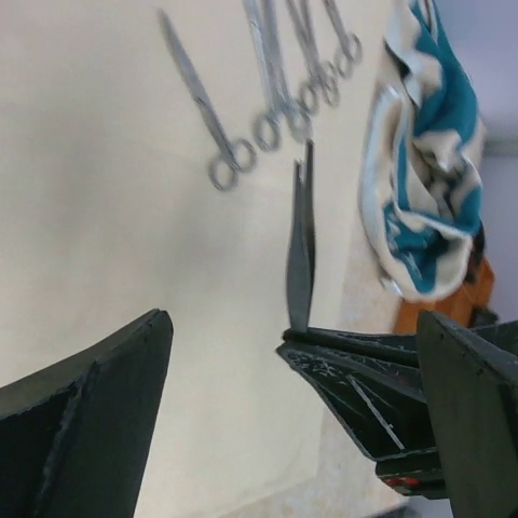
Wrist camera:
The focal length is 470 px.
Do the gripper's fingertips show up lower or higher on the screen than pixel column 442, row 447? The gripper's fingertips are higher in the 2D image.
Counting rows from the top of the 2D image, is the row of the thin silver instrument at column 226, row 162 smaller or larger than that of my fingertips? The row number is smaller for the thin silver instrument at column 226, row 162.
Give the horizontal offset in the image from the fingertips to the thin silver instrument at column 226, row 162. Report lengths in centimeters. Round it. For the thin silver instrument at column 226, row 162: 5 cm to the left.
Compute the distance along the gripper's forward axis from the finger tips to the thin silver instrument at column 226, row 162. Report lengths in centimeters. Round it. I'd say 23 cm.
